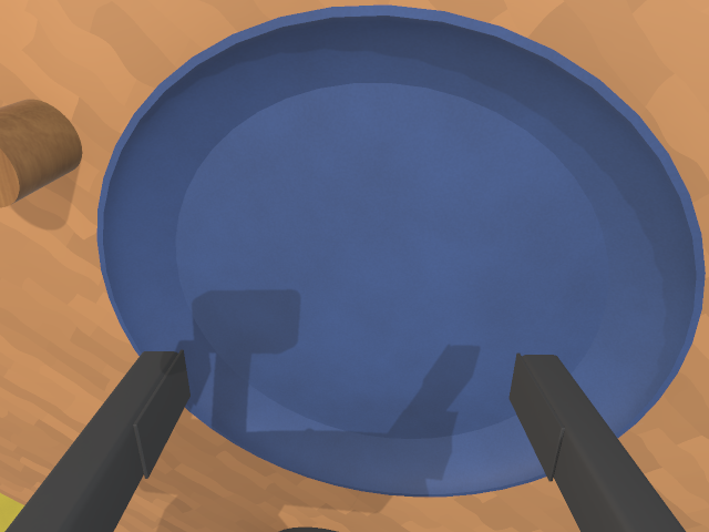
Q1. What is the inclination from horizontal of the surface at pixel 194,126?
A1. 32 degrees

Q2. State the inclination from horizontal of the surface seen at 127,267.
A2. 46 degrees

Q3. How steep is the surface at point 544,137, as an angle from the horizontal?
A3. 26 degrees

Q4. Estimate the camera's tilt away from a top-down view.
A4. 35 degrees

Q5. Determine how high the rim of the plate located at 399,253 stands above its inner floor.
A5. 0.016 m

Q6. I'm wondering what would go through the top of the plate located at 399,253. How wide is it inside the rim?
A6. 0.199 m

